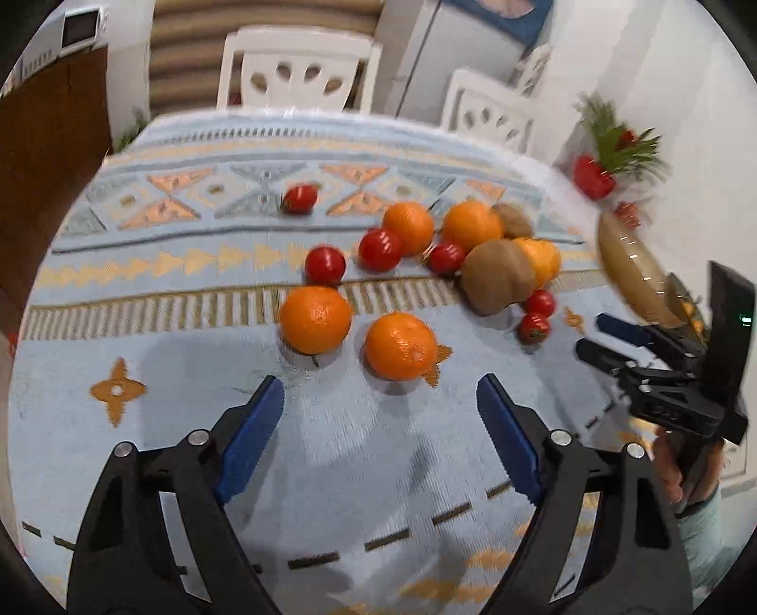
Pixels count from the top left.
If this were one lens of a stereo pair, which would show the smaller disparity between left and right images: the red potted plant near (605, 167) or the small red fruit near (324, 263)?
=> The red potted plant
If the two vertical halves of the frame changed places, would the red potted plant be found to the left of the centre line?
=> Yes
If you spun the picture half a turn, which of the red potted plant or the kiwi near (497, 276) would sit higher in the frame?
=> The kiwi
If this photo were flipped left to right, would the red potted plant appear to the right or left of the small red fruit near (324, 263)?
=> Left
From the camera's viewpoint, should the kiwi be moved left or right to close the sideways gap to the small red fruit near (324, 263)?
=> Left
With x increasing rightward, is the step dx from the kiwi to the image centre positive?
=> No
